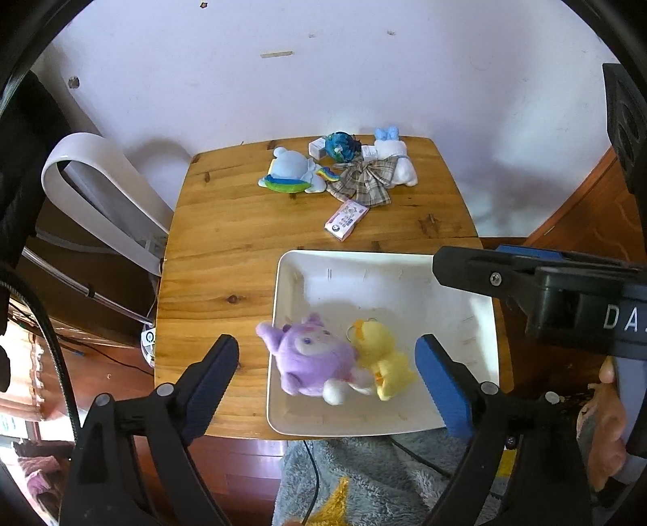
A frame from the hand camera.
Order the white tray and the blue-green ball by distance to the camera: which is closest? the white tray
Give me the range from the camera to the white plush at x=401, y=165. about 0.444 m
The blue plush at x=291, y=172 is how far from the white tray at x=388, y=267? about 0.247 m
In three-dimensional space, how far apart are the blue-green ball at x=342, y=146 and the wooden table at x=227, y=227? about 0.287 m
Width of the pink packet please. about 0.045 m
